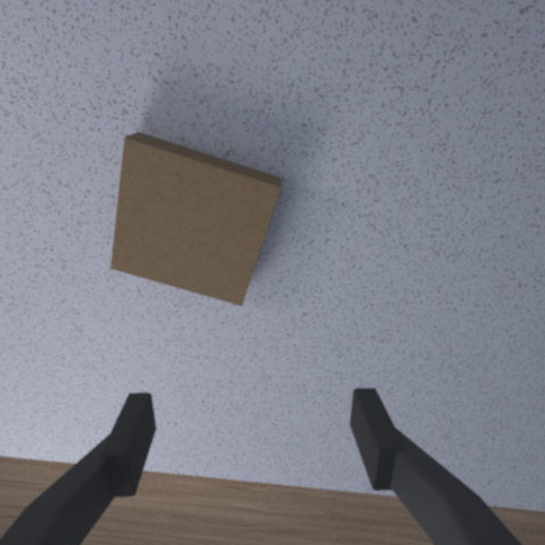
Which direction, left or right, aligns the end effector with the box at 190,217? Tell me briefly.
Confirmed: left.
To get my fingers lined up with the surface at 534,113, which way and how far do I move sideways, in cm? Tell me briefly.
Roughly 23 centimeters right for the surface at 534,113.
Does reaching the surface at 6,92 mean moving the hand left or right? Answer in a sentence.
For the surface at 6,92, it's left.
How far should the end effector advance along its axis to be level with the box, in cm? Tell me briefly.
20 centimeters in the pointing direction.
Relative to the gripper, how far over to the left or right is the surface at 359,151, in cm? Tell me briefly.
Close to 9 centimeters right.
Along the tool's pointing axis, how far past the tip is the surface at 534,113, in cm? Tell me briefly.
20 centimeters in the pointing direction.
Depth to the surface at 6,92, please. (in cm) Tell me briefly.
30 centimeters.
